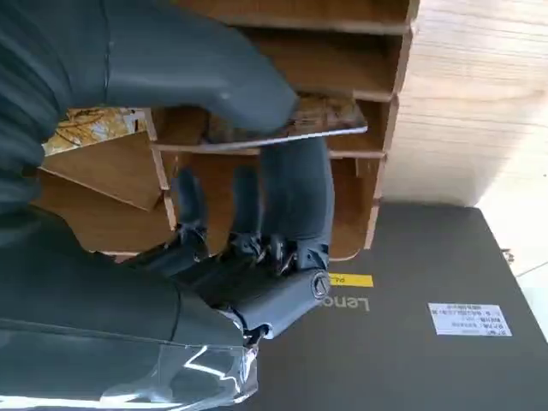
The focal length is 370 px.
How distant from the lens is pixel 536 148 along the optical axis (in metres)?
0.333

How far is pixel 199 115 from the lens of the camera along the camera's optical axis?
0.179m

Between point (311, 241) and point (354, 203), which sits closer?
point (311, 241)

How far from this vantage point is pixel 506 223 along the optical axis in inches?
18.58

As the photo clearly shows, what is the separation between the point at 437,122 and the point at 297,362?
0.756ft

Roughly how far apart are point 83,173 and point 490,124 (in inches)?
12.21

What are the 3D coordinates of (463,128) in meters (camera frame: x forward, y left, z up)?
(0.314, -0.166, 0.068)

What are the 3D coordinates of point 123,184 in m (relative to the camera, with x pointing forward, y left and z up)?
(0.206, 0.081, 0.011)

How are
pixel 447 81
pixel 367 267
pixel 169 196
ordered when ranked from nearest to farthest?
pixel 169 196 < pixel 447 81 < pixel 367 267

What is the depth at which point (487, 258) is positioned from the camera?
0.371 meters

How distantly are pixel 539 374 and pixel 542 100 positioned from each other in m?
0.221

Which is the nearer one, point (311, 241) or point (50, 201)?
point (311, 241)

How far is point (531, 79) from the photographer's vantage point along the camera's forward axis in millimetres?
262

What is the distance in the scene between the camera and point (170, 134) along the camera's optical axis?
0.172 meters

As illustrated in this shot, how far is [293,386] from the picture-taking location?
10.74 inches

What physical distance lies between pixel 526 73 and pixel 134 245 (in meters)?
0.288

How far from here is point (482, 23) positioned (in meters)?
0.226
